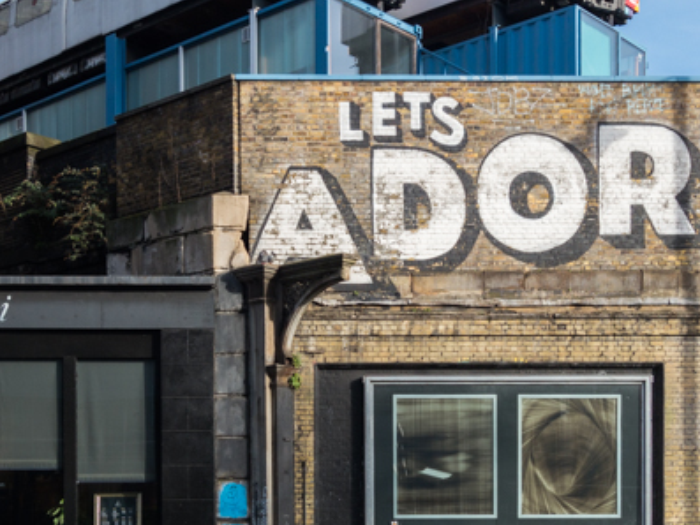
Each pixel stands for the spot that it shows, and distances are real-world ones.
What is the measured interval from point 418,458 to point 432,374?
3.70 feet

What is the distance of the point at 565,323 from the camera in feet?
40.2

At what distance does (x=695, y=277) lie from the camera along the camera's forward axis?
12161 millimetres

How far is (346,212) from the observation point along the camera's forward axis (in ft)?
41.6

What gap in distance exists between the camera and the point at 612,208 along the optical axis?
12.3 meters

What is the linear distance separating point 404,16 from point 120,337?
13590mm

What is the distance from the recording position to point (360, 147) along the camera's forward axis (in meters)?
12.7

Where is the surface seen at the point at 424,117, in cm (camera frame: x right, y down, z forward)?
(101, -199, 1269)

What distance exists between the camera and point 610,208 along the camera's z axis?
40.5 feet

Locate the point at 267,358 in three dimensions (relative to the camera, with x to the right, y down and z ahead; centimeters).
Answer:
(-107, 125, 1249)

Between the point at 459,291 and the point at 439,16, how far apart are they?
1225 centimetres

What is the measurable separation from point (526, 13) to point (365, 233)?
11.1m

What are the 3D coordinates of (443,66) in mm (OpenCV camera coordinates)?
(2225, -4694, 22105)

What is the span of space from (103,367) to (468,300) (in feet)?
16.3

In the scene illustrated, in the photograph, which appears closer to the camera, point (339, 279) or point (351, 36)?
point (339, 279)

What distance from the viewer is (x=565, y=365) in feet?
40.4

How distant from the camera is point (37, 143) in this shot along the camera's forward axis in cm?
1602

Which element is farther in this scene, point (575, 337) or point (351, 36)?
point (351, 36)

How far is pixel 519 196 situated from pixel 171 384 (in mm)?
5253

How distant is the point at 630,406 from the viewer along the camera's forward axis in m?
12.2
